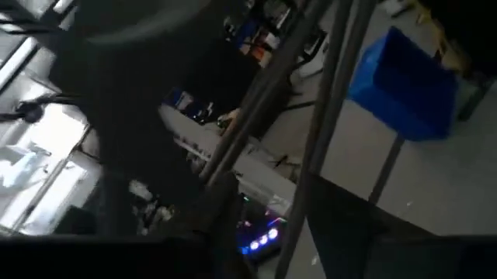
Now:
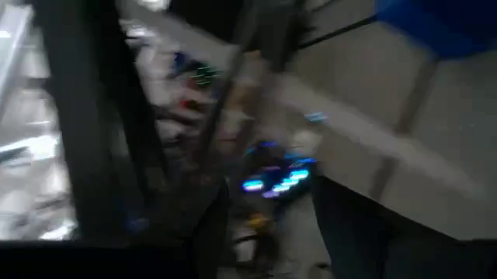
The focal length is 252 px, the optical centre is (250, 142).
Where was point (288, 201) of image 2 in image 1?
[259, 261]
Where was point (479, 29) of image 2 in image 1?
[436, 118]
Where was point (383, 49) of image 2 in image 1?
[359, 122]
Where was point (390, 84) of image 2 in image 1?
[363, 155]
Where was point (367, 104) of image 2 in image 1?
[343, 170]
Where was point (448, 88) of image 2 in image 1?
[413, 166]
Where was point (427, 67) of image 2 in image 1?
[396, 143]
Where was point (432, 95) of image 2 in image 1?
[400, 170]
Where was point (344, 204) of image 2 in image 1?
on the gripper
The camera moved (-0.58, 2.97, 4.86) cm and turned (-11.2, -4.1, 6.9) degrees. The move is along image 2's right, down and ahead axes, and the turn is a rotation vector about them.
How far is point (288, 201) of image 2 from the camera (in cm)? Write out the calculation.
In image 1: (259, 261)
Lens distortion: small
Corrected for the turn = (259, 261) rotated by (11.2, 4.1, -6.9) degrees = (286, 203)
Parallax in x = 286 - 288 = -2 px, too small to triangulate
Depth ≈ 236.7 cm
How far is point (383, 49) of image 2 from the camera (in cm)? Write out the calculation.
In image 1: (359, 122)
Lens distortion: small
Corrected for the turn = (359, 122) rotated by (11.2, 4.1, -6.9) degrees = (380, 54)
Parallax in y = 54 - 49 = 5 px, too small to triangulate
Depth ≈ 195.0 cm
